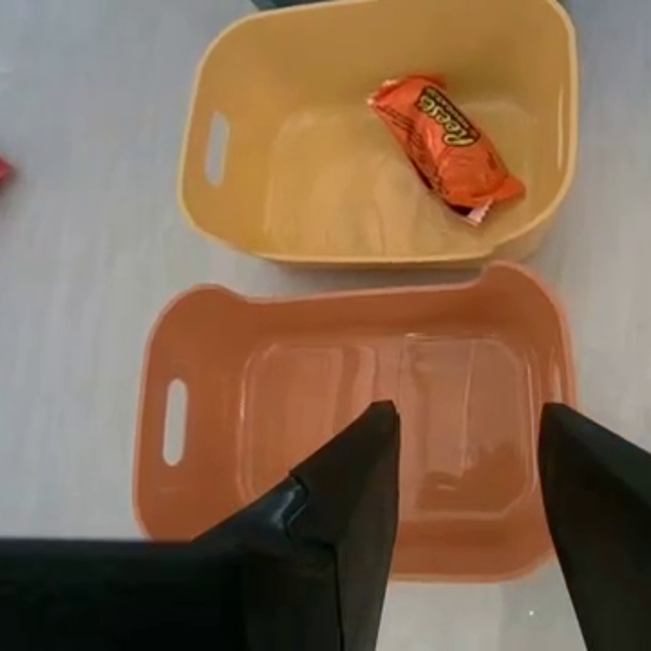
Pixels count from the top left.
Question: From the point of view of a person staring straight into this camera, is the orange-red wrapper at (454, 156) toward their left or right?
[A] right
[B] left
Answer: [B] left

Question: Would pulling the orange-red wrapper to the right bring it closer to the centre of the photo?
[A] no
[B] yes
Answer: [A] no

